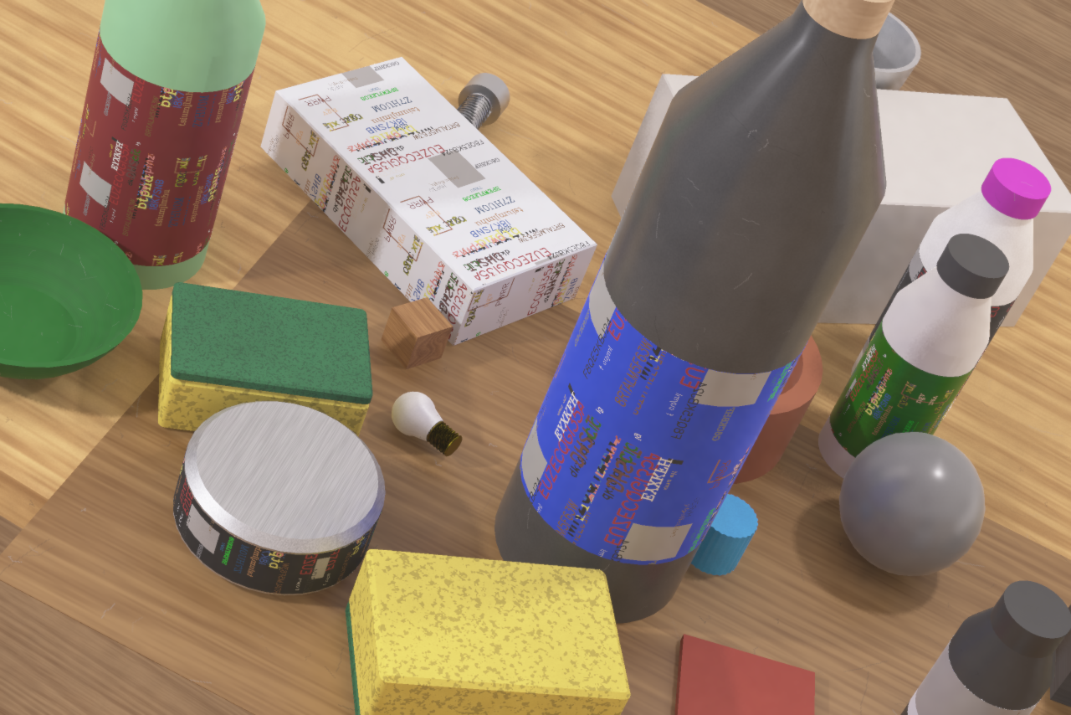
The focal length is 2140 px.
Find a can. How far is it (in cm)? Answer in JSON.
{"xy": [278, 497], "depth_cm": 87.4}
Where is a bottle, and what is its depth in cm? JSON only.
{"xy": [997, 657], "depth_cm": 87.2}
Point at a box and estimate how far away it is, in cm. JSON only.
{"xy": [427, 197], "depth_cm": 104.1}
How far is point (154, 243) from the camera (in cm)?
97.2
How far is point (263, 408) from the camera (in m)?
0.908
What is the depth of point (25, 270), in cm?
96.5
